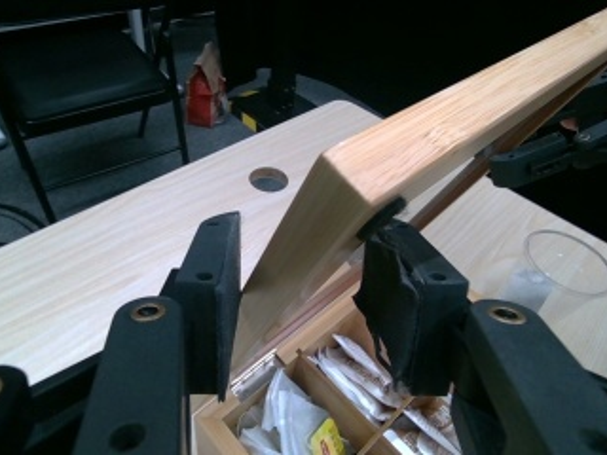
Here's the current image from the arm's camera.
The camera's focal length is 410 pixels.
[request] Say how much deeper pixel [38, 143] sits than pixel [376, 300]. Give it in cm.
[reply] 133.4 centimeters.
[request] Judging from the image, how far is pixel [181, 294] from pixel [376, 300] in cm?
[reply] 4.4 centimeters.
[request] Please identify which of pixel [511, 236] and pixel [401, 433] is nearest the camera.
[reply] Pixel [401, 433].
[request] What's the z-distance of pixel [606, 347] from the camera in cm?
[reply] 41.7 centimeters.
